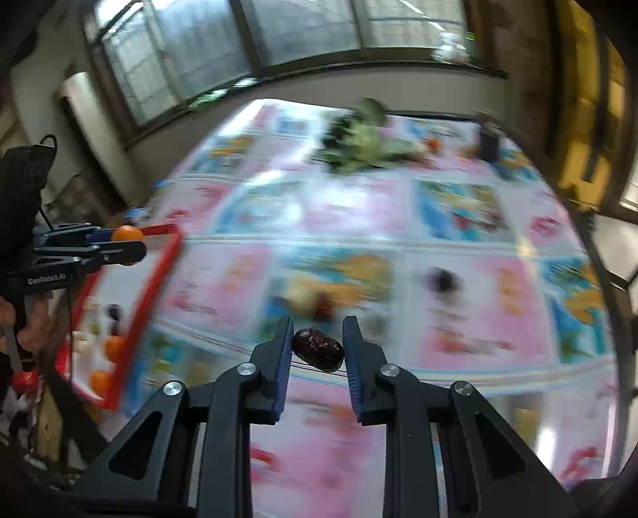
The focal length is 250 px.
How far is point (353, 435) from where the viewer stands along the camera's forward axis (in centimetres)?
15.0

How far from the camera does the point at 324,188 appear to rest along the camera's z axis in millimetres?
360

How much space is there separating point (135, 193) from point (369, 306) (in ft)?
7.058

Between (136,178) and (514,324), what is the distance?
7.676 feet

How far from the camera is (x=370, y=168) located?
0.372m

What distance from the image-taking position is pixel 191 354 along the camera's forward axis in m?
0.223

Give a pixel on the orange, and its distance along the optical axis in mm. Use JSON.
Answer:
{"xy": [127, 234], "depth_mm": 173}

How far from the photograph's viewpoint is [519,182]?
0.278 metres

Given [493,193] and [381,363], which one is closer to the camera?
[381,363]

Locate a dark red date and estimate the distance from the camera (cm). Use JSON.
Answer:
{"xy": [318, 349], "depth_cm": 11.2}

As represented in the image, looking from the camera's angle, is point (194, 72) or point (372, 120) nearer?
point (372, 120)

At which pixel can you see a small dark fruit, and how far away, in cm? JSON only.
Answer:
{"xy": [443, 279], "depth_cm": 20.5}

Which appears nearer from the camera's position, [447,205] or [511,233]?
[511,233]

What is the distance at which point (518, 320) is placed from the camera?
166 millimetres

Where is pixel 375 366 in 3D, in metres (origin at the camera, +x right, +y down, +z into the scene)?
(0.022, 0.038, 0.082)

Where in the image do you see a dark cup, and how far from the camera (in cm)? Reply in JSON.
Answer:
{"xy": [489, 146], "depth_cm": 31.3}

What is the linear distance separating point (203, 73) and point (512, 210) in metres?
1.851

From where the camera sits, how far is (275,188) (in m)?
0.393

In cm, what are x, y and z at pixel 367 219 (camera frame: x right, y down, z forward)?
(6.3, -5.3, 29.5)

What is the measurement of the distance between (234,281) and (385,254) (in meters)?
0.174

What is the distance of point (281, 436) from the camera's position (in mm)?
158
